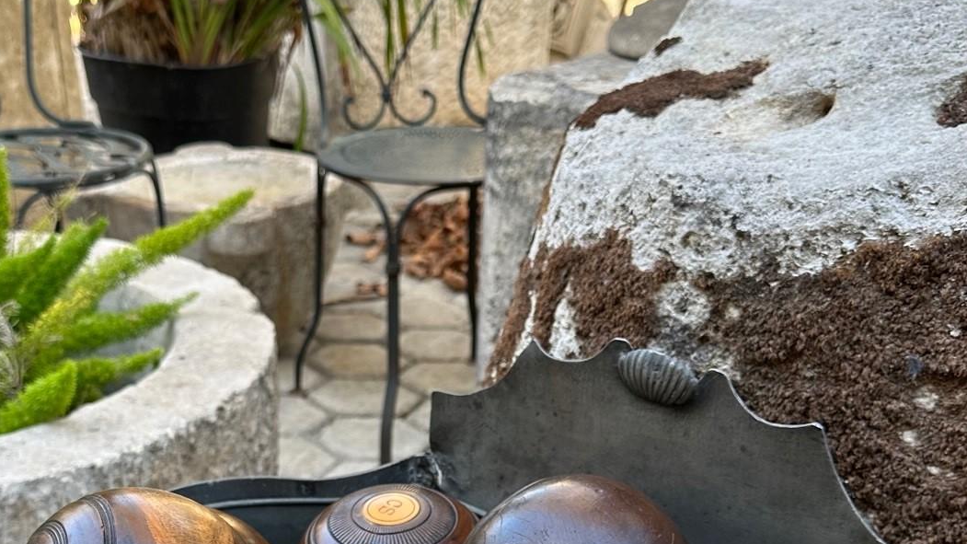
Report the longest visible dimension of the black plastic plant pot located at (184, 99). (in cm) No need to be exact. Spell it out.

twenty-seven centimetres

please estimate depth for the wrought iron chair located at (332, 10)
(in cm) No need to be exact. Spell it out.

two hundred fifty-five centimetres

